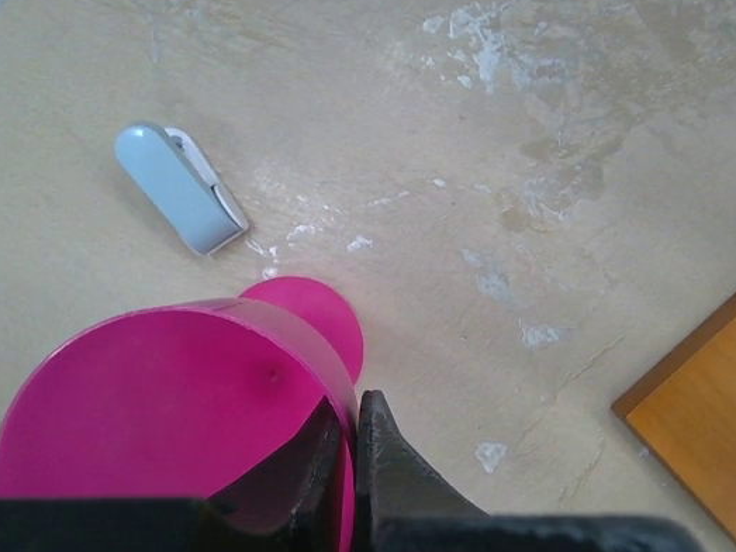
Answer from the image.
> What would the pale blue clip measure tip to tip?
6.4 cm.
